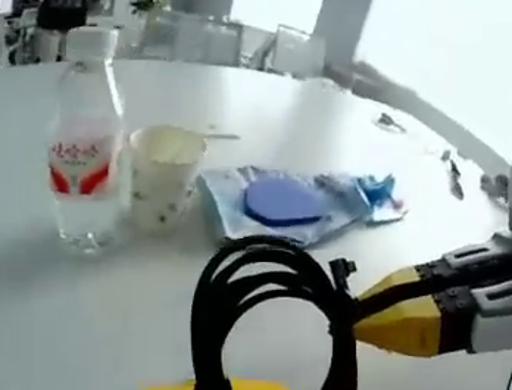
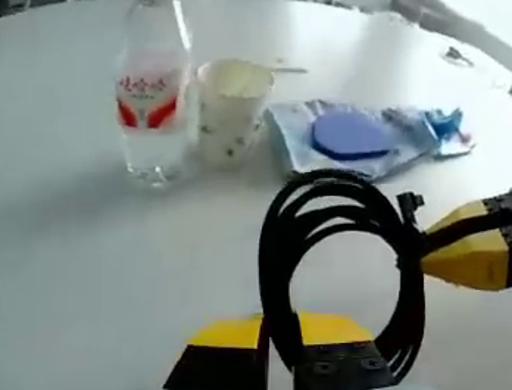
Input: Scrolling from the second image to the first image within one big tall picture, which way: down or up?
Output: Up.
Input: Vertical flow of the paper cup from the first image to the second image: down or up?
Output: Up.
